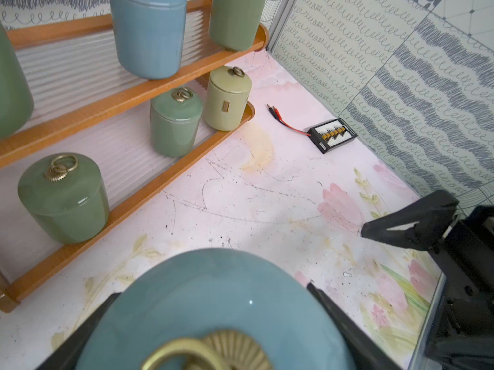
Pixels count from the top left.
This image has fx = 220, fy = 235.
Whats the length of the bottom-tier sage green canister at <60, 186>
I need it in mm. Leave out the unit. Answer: 98
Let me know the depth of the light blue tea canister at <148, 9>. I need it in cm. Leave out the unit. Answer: 20.2
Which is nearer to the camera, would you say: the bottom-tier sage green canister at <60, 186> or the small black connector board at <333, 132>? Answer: bottom-tier sage green canister
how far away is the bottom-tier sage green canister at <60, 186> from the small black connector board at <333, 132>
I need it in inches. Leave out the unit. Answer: 23.0
